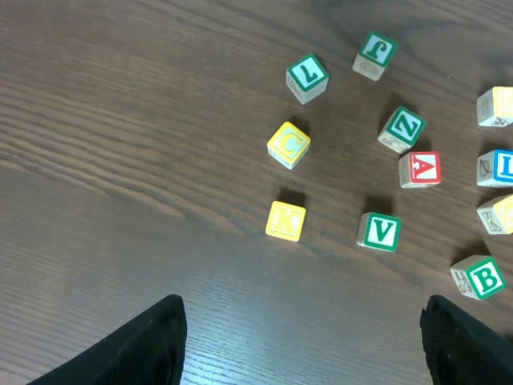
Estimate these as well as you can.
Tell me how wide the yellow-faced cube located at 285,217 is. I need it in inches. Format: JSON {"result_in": 1.1}
